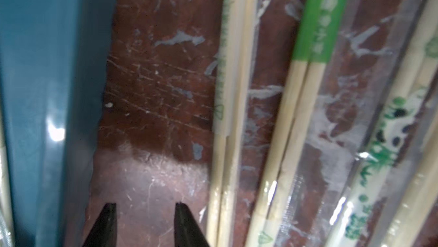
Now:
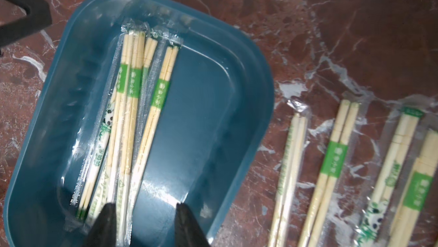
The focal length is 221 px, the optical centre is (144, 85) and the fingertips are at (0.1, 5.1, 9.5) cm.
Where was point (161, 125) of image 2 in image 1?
[2, 37]
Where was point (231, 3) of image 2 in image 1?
out of view
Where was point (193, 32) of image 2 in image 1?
out of view
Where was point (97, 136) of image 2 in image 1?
out of view
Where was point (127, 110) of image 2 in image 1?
out of view
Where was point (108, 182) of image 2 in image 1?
out of view
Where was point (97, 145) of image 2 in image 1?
out of view
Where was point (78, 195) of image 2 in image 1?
out of view
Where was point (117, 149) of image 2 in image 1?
out of view
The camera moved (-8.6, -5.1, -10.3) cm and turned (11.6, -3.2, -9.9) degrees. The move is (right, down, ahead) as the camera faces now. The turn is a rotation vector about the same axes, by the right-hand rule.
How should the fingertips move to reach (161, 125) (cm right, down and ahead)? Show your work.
Match in image 1: (2, 37)
Lens distortion: small
Without the rotation = (2, 37) rotated by (-11.6, 3.2, 9.9) degrees = (29, 62)
Shift in x = 29 − 161 = -132 px
Pixels from centre = 29 − 144 = -115 px
Depth = (focal length × move right − pixels from centre × move ahead) ÷ shift = (221 × (-8.6) − (-115) × (-10.3)) ÷ (-132) = (-1900.6 − 1184.5) ÷ (-132) = -3085.1 ÷ (-132) = 23.4 cm
Right of the camera ≈ 1.7 cm
Down from the camera ≈ 3.9 cm
Offset = (right, down, depth) − fingertips = (1.7, 3.9, 23.4) − (0.1, 5.1, 9.5) = (1.6, -1.2, 13.9) cm
Is that point where the fingertips would close? no
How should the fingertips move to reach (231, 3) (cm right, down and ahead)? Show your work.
Match in image 1: out of view, so can't triangulate
Depth by eye ≈ 21.0 cm
Right of the camera ≈ 8.3 cm
Down from the camera ≈ -7.3 cm
Offset = (right, down, depth) − fingertips = (8.3, -7.3, 21.0) − (0.1, 5.1, 9.5) = (8.2, -12.4, 11.5) cm
Is that point where the fingertips would close? no
